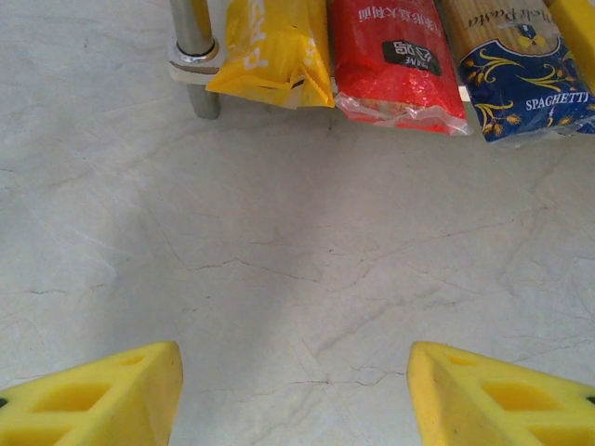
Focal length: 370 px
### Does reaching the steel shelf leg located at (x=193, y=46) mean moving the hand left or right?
left

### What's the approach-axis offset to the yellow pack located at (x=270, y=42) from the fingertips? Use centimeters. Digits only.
15.9

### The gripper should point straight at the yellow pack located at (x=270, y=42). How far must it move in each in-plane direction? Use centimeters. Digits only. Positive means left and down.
(1.3, -7.5)

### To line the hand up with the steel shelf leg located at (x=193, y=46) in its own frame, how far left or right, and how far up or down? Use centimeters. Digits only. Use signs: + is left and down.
(6.6, -7.3)

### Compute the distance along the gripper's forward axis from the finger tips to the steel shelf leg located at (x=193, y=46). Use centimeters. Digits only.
20.2

